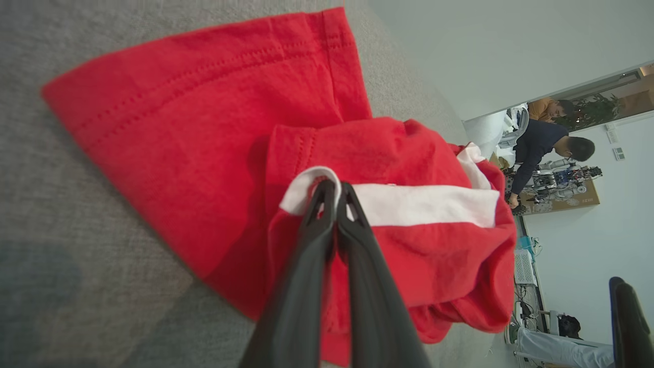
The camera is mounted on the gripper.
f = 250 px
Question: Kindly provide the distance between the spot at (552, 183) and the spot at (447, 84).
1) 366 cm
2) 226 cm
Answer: 2)

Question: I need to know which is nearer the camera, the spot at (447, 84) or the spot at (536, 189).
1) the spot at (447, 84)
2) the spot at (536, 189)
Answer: 1)

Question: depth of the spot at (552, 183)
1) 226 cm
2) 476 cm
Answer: 1)

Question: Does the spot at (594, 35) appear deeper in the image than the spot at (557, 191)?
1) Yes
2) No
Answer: 2)

